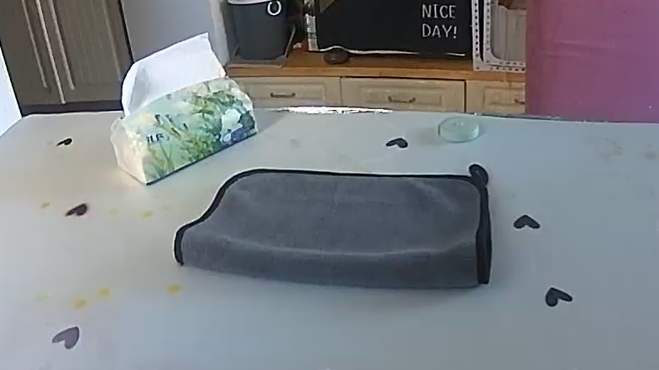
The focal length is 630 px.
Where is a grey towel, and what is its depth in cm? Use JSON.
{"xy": [271, 224], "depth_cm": 63.7}
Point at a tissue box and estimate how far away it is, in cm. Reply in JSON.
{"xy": [192, 122], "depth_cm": 75.6}
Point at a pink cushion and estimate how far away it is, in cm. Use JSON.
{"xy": [621, 39], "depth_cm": 180.1}
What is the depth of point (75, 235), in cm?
66.9
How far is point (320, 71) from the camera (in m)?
2.399
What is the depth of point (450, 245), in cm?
55.3
